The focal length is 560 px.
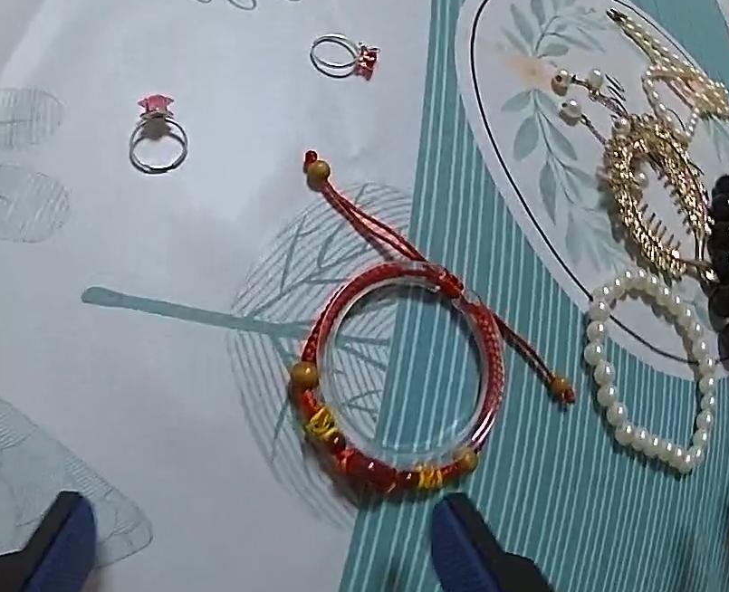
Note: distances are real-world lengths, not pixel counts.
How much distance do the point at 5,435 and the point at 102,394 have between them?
0.029 metres

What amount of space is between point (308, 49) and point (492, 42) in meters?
0.079

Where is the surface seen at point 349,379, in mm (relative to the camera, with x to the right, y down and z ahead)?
(-4, 23, 150)

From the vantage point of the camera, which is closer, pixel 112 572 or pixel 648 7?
pixel 112 572

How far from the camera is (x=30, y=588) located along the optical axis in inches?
2.72

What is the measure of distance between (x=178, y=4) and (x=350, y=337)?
0.128m

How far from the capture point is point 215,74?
0.163 meters

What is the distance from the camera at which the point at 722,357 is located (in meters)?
0.206

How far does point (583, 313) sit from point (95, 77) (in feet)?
0.580

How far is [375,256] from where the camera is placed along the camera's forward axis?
0.163m

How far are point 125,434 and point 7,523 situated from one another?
4.1 cm

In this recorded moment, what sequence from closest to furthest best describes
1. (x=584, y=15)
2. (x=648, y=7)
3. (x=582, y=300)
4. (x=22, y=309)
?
(x=22, y=309) < (x=582, y=300) < (x=584, y=15) < (x=648, y=7)

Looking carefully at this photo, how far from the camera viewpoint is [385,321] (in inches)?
6.21

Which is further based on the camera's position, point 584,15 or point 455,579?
point 584,15

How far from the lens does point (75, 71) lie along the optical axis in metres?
0.149

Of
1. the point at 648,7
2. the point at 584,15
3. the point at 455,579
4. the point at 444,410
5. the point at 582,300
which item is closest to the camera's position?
the point at 455,579

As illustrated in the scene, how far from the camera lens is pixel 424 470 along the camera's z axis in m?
0.143

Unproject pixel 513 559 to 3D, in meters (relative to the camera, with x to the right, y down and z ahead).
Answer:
(0.029, 0.047, 0.092)

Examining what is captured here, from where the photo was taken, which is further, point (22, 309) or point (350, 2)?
point (350, 2)

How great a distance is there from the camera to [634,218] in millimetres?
195

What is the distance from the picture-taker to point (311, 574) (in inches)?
5.25

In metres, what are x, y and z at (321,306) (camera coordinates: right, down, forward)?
(-0.012, 0.003, 0.153)

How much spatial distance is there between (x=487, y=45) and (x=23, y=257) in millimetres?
183
